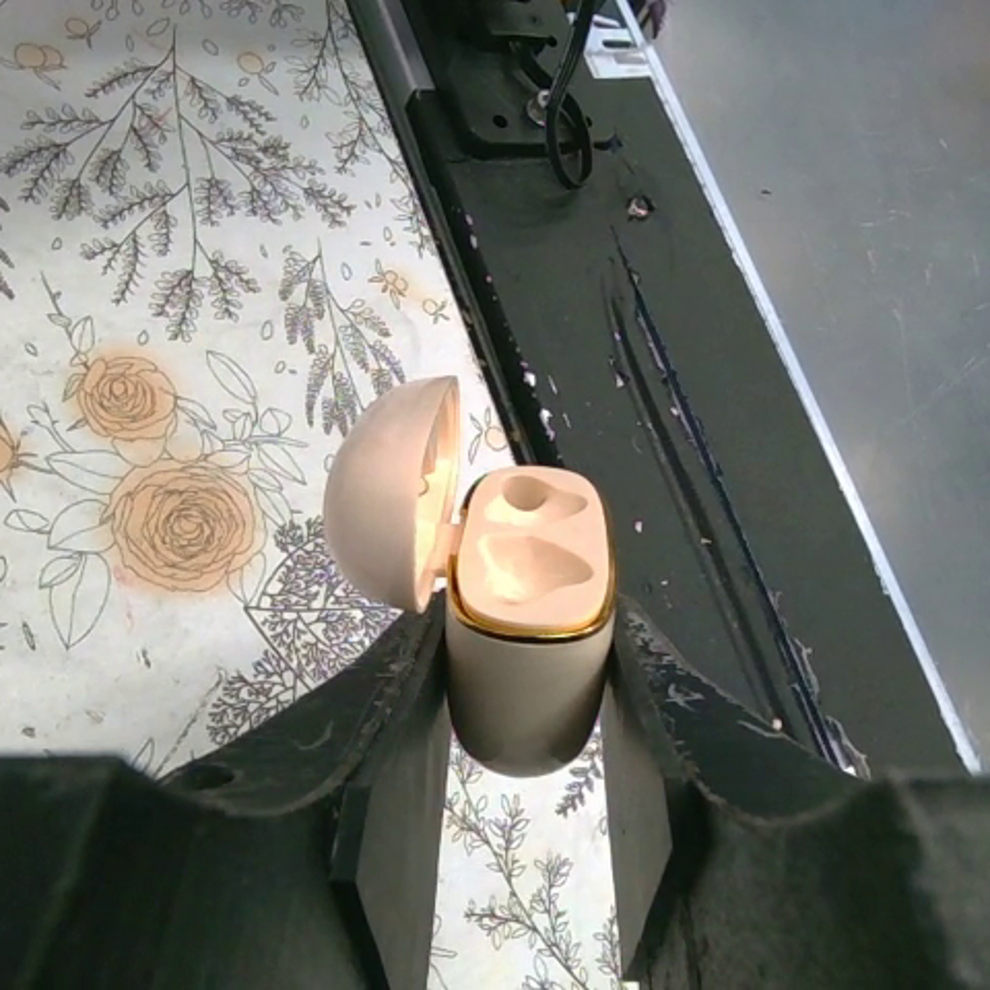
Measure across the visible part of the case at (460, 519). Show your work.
Real size ≈ 5.1 cm
Edges: (377, 401), (597, 713)
Size in pixels = √((597 - 377)² + (713 - 401)²) = 382 px
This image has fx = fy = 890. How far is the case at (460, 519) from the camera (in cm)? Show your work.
Depth = focal length · real size / size in pixels = 890 · 5.1 / 382 = 11.9 cm
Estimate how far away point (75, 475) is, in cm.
24.3
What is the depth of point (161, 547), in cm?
24.6
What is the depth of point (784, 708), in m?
0.313
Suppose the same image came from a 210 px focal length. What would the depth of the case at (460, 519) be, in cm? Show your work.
Depth = focal length · real size / size in pixels = 210 · 5.1 / 382 = 2.8 cm
